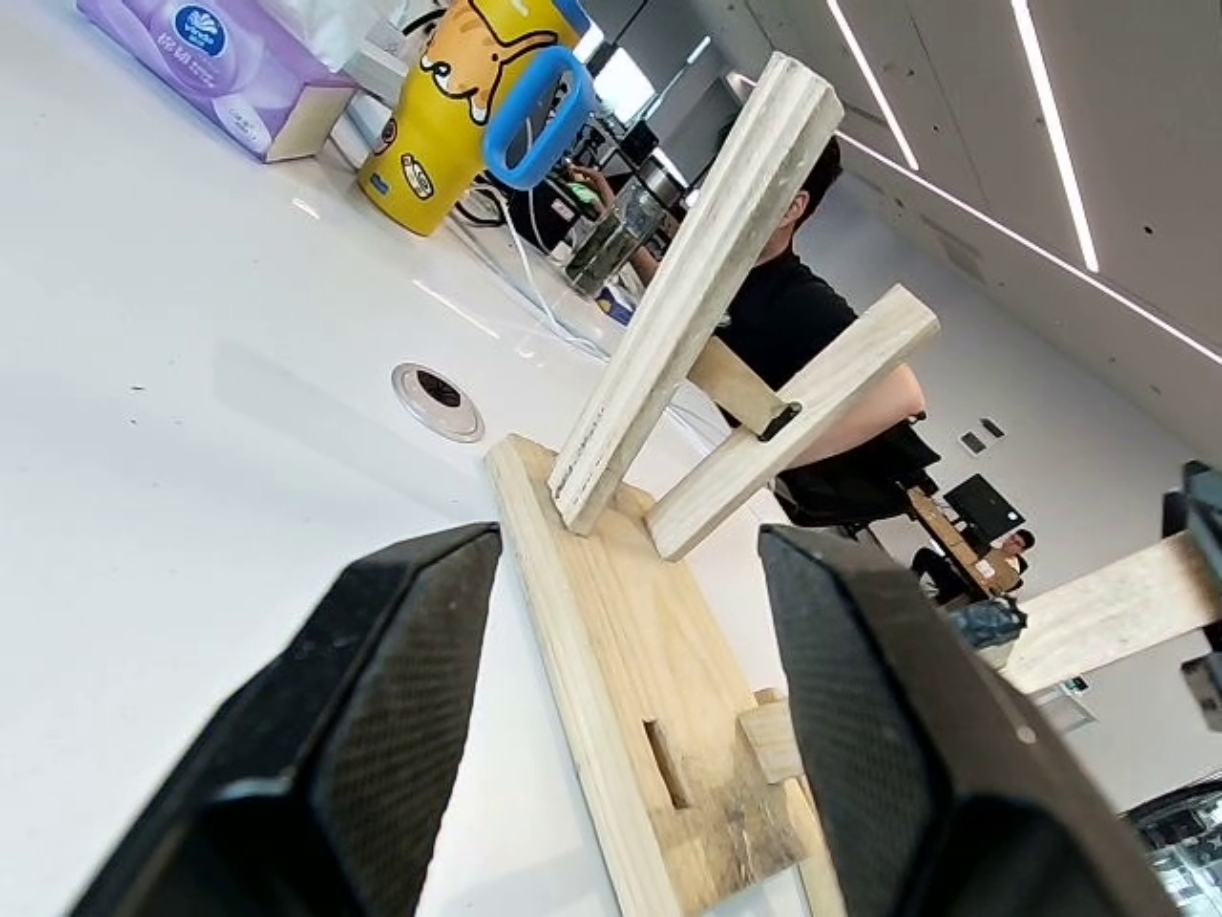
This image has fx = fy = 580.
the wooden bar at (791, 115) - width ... 0.031 m
